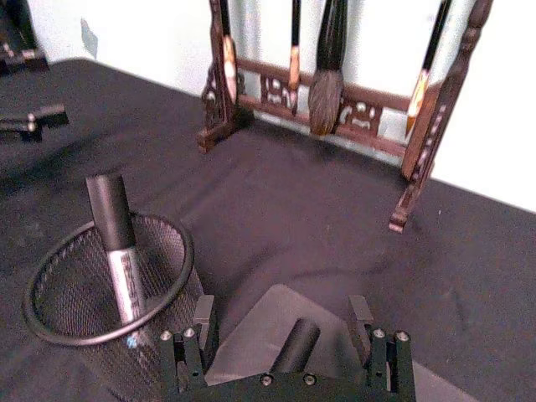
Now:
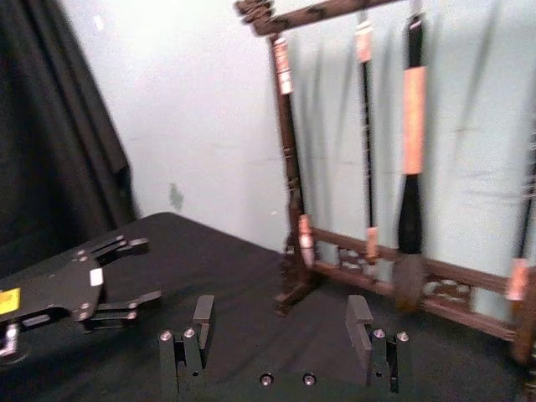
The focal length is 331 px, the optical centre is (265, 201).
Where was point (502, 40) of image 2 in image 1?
out of view
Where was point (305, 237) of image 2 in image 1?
[229, 65]
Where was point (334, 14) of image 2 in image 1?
out of view
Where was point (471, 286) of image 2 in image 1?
[378, 108]
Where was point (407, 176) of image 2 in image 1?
out of view
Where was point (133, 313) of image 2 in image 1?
[33, 126]
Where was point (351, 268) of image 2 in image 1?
[273, 101]
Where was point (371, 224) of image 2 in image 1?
[294, 43]
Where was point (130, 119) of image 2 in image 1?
out of view
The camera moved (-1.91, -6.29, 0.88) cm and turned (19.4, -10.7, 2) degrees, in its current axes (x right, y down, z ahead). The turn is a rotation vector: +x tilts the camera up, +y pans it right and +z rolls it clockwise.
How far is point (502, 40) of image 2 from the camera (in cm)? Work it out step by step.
In image 1: out of view, so can't triangulate
Estimated depth ≈ 25.2 cm
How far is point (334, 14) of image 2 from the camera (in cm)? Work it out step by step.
In image 1: out of view, so can't triangulate
Estimated depth ≈ 27.3 cm
